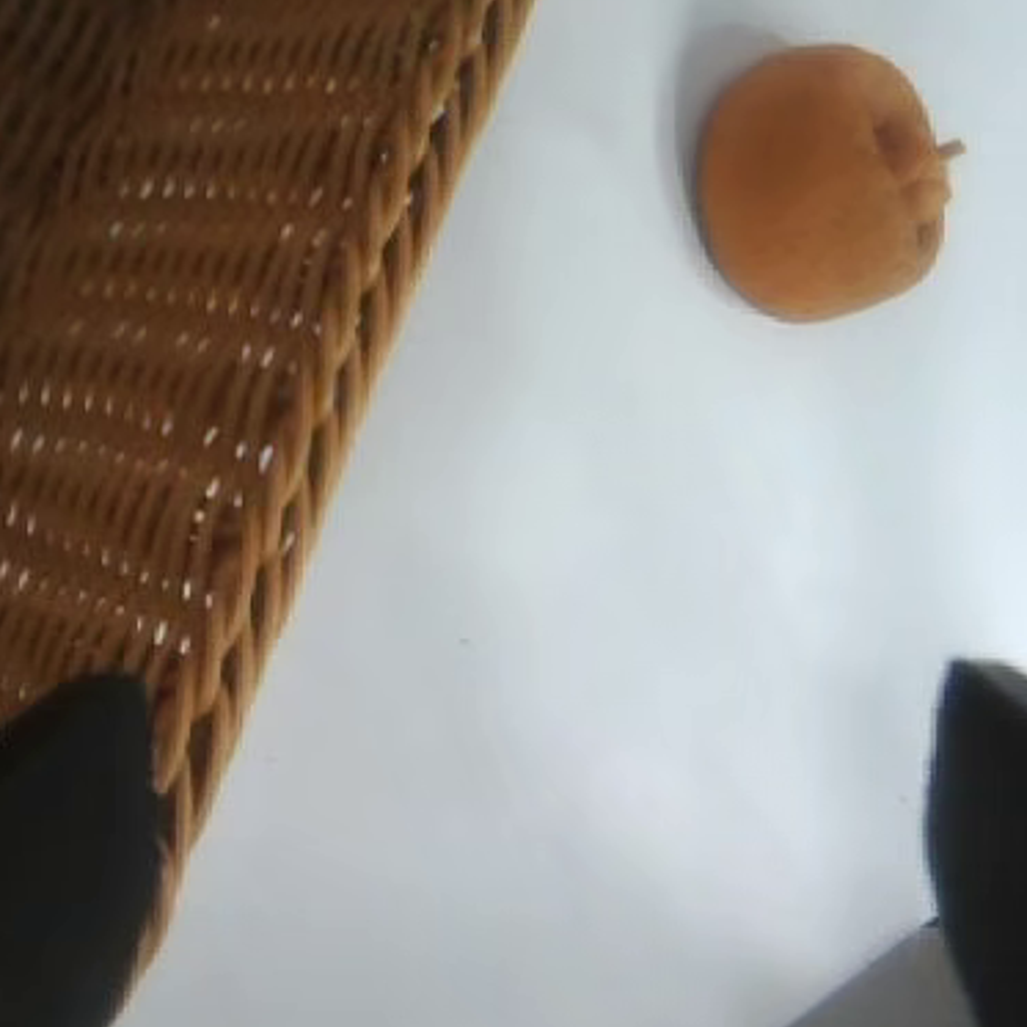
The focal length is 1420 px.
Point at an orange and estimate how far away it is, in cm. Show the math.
Pixel: (821, 180)
Edges: (735, 74), (903, 293)
Size in pixels = sqrt((903 - 735)^2 + (293 - 74)^2) = 276 px
Physical size: about 8.3 cm
Depth = focal length * physical size / size in pixels = 1420 * 8.3 / 276 = 42.7 cm
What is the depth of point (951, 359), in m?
0.532
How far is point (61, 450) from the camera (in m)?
0.248
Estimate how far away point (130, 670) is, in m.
0.220
